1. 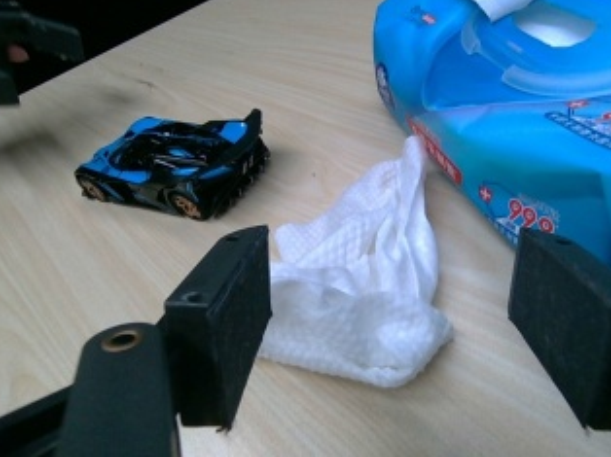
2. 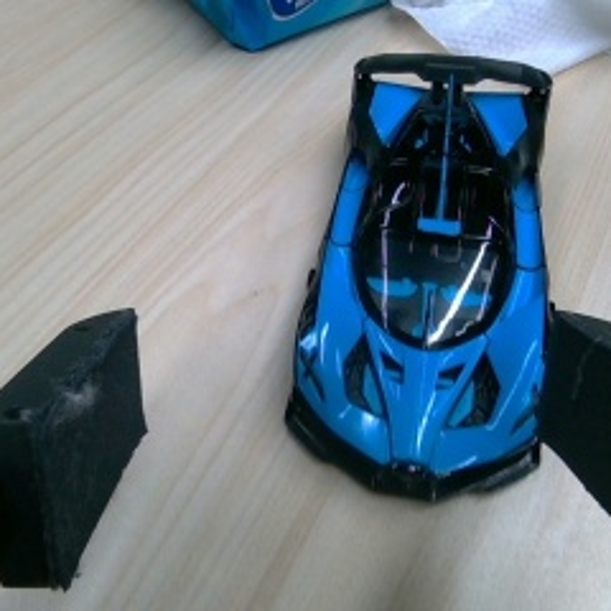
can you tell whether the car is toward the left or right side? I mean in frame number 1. Left
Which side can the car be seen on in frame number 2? Right
